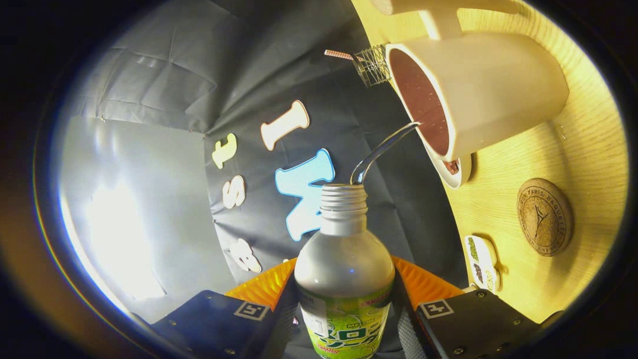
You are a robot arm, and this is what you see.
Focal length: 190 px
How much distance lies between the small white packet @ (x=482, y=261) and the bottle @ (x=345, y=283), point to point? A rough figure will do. Roughly 29 centimeters in a straight line.
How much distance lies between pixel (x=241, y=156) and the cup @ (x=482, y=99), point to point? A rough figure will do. Roughly 107 centimeters in a straight line.
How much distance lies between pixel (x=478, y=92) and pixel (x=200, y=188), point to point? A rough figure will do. Roughly 153 centimeters in a straight line.
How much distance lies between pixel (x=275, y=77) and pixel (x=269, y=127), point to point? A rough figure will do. Roughly 32 centimeters in a straight line.
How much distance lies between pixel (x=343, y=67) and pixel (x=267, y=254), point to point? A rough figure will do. Roughly 102 centimeters in a straight line.
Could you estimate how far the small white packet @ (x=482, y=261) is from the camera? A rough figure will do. Roughly 20 centimeters from the viewpoint.
